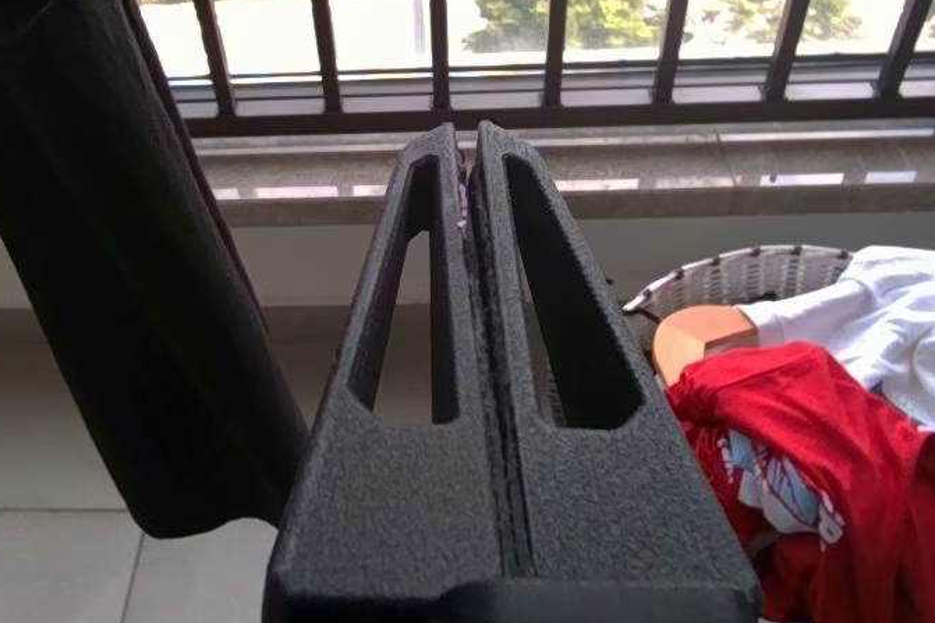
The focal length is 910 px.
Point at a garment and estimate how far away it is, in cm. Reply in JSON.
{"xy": [918, 583], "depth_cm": 59.1}
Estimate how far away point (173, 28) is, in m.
1.040
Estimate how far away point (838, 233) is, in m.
1.039
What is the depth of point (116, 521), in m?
1.070
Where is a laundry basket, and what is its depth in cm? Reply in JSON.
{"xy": [757, 273], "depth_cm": 86.2}
